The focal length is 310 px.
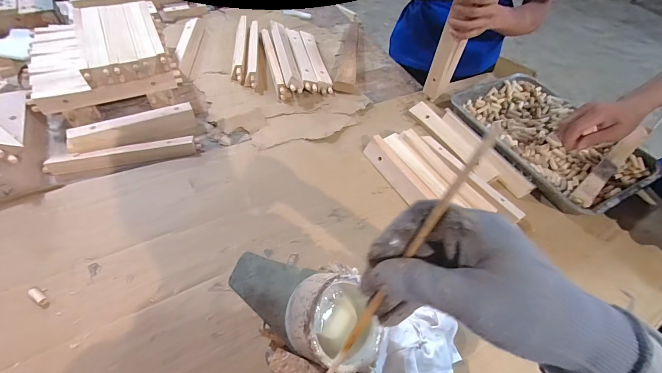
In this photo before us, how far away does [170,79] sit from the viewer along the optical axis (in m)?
0.674

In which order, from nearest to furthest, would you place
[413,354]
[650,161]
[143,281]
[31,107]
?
1. [413,354]
2. [143,281]
3. [31,107]
4. [650,161]

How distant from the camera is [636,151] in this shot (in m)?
0.683

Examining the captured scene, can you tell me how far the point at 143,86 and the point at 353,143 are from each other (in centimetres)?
45.7

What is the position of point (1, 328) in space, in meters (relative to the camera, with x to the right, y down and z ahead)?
(-0.434, 0.187, 0.411)

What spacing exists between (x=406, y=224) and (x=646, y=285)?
25.36 inches

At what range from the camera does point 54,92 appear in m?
0.608

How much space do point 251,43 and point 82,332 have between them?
72.4 cm

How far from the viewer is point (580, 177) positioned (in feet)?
2.097

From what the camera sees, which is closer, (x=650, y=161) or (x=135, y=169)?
(x=135, y=169)

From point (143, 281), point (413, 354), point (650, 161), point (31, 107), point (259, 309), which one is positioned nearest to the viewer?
point (259, 309)

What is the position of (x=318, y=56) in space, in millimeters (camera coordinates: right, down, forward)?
(-33, -350, 840)

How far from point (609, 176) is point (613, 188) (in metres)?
0.026

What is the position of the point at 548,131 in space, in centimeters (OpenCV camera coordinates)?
(50.3, -12.6, 72.1)

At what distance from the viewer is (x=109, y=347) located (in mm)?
415

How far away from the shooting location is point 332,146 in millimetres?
672

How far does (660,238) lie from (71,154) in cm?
113.0

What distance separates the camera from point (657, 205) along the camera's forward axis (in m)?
0.643

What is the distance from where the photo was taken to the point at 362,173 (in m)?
0.631

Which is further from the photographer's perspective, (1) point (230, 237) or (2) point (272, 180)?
(2) point (272, 180)

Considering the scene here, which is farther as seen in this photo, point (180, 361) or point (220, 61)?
point (220, 61)

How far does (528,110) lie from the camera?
0.785 meters

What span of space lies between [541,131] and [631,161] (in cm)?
18.1
